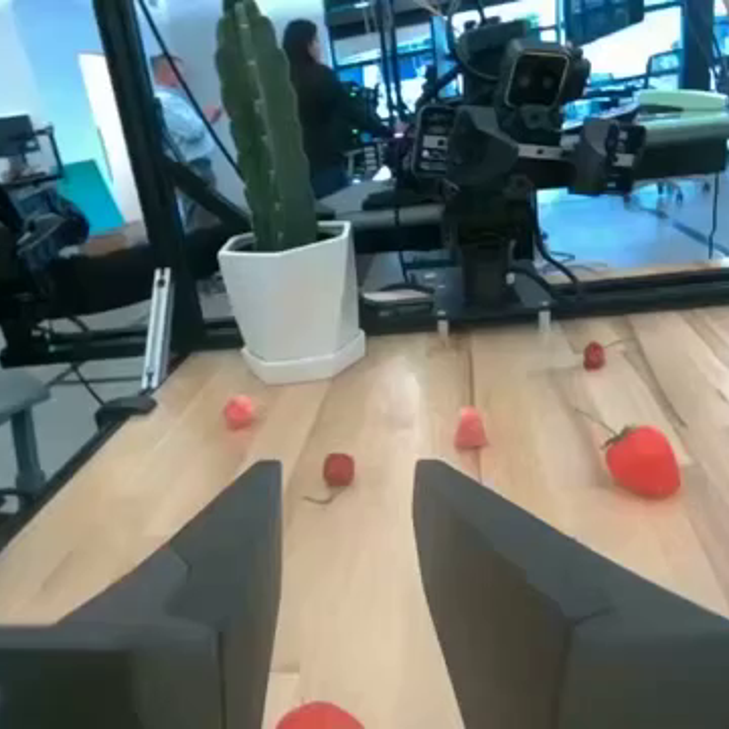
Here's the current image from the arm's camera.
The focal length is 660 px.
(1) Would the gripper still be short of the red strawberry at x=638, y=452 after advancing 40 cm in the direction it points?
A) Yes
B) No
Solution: B)
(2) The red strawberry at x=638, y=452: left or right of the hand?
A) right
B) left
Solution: A)
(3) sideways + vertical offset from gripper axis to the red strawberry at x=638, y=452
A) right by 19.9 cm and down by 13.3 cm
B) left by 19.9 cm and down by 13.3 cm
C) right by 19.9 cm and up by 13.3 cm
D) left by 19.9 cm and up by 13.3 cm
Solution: A)
